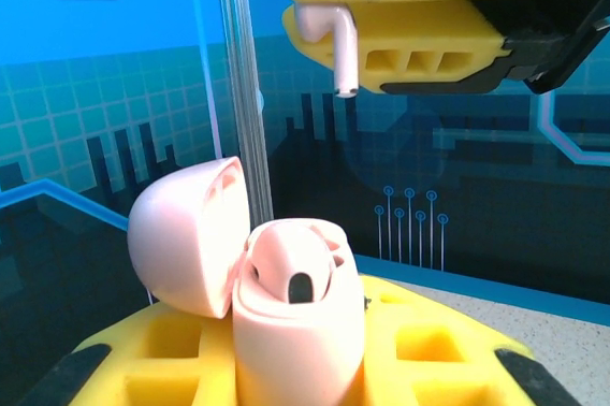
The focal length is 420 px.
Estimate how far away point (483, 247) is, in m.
0.662
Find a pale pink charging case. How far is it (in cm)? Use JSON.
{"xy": [301, 332], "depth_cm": 5.4}
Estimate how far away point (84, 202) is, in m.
0.558
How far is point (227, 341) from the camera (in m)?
0.061
